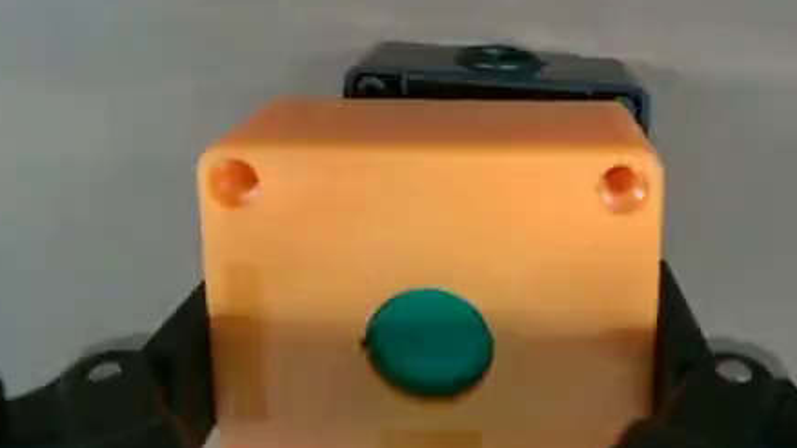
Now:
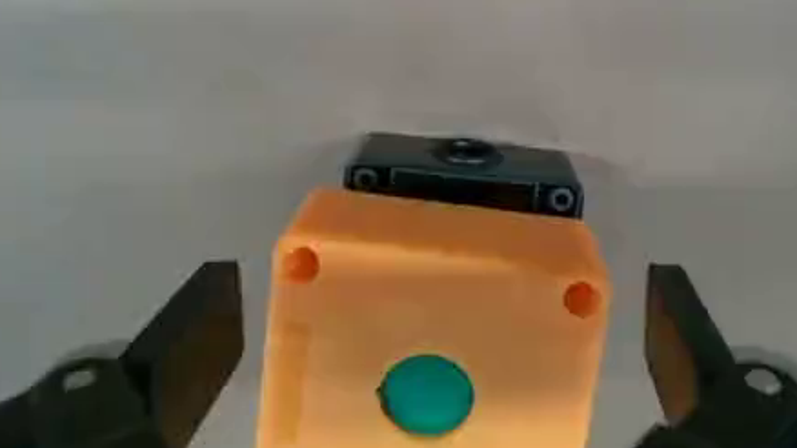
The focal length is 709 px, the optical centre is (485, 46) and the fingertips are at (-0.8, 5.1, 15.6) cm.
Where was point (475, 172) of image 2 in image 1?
[510, 78]
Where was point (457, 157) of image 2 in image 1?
[487, 64]
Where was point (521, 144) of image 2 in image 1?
[567, 52]
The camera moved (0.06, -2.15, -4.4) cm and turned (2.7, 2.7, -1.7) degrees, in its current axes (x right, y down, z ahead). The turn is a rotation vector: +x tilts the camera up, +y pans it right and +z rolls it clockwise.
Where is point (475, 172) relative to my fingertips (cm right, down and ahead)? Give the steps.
In image 1: (510, 78)
Lens distortion: small
Without the rotation = (510, 78) rotated by (-2.7, -2.7, 1.7) degrees = (475, 112)
Disparity in y = 112 - 172 = -60 px
Pixels from centre = 112 - 46 = 66 px
Depth = (focal length * move down - pixels from centre * move ahead) / disparity = (709 * (-2.15) - 66 * (-4.4)) / (-60) = (-1524.35 - (-290.4)) / (-60) = -1233.95 / (-60) = 20.6 cm
Right of the camera = (x - centre x) * depth / focal length = (475 - 485) * 20.6 / 709 = -0.3 cm
Down from the camera = (y - centre y) * depth / focal length = (172 - 46) * 20.6 / 709 = 3.7 cm
Offset = (right, down, depth) - fingertips = (-0.3, 3.7, 20.6) - (-0.8, 5.1, 15.6) = (0.5, -1.4, 5.0) cm
Between the fingers? no
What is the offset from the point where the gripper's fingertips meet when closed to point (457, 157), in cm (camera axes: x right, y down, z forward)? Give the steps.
In image 1: (487, 64)
Lens distortion: small
Without the rotation = (487, 64) rotated by (-2.7, -2.7, 1.7) degrees = (452, 97)
Disparity in y = 97 - 157 = -60 px
Pixels from centre = 97 - 46 = 51 px
Depth = (focal length * move down - pixels from centre * move ahead) / disparity = (709 * (-2.15) - 51 * (-4.4)) / (-60) = (-1524.35 - (-224.4)) / (-60) = -1299.95 / (-60) = 21.7 cm
Right of the camera = (x - centre x) * depth / focal length = (457 - 485) * 21.7 / 709 = -0.9 cm
Down from the camera = (y - centre y) * depth / focal length = (157 - 46) * 21.7 / 709 = 3.4 cm
Offset = (right, down, depth) - fingertips = (-0.9, 3.4, 21.7) - (-0.8, 5.1, 15.6) = (-0.1, -1.7, 6.1) cm
Between the fingers? no
